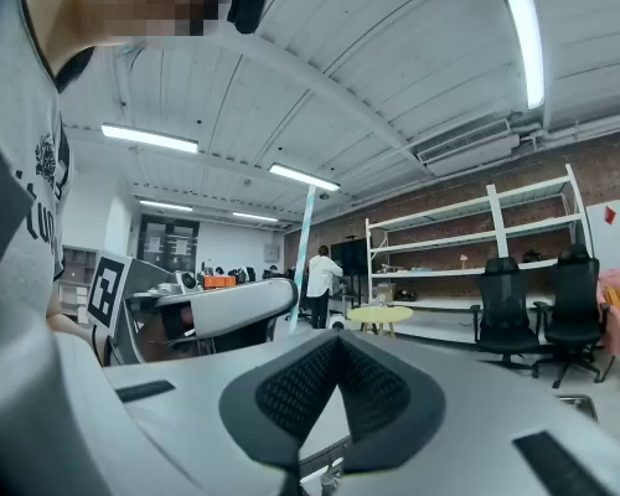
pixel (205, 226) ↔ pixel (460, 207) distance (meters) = 5.34
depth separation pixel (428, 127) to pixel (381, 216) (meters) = 1.57
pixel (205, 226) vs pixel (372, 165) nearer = pixel (372, 165)
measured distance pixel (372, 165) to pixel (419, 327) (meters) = 2.47
